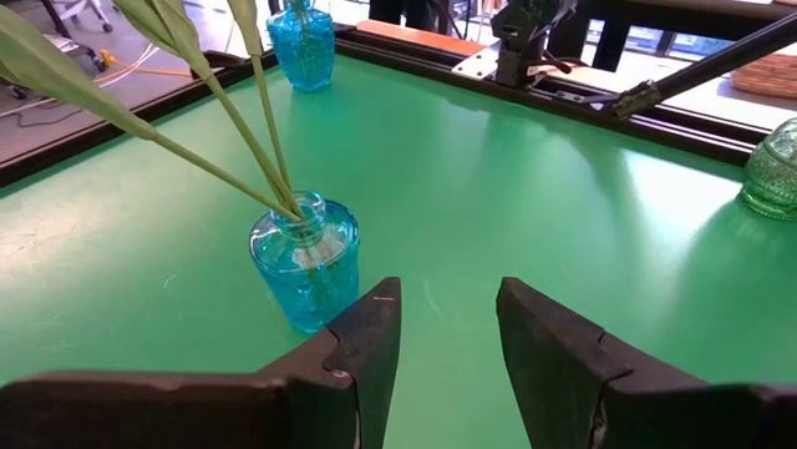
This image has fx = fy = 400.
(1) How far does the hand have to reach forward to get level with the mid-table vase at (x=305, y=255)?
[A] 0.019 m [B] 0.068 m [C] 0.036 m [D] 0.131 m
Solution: [D]
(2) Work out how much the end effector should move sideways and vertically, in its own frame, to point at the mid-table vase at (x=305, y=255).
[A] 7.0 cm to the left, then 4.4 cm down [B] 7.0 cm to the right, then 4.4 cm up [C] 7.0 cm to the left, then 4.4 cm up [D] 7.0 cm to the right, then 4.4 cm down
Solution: [A]
